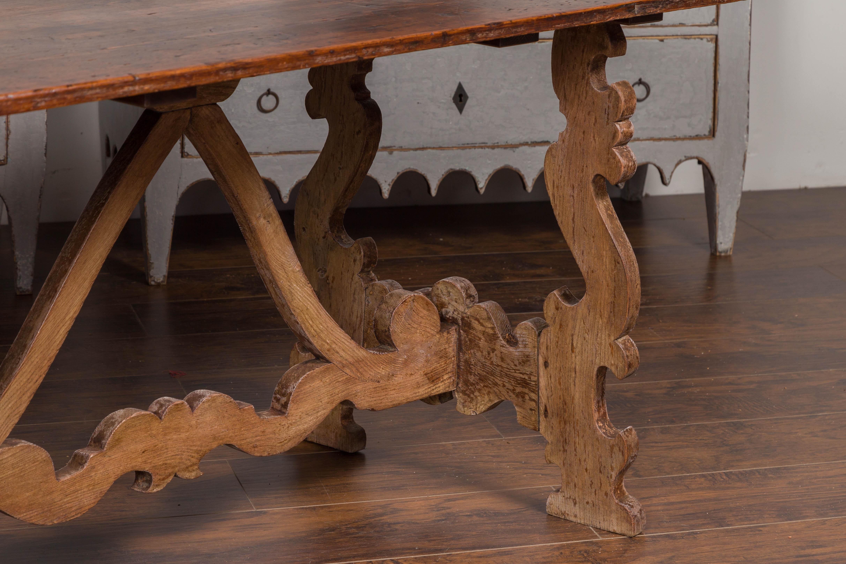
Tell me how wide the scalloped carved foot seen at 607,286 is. 12 centimetres
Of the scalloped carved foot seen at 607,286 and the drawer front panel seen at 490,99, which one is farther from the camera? The drawer front panel
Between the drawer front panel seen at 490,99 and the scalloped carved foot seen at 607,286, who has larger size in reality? The drawer front panel
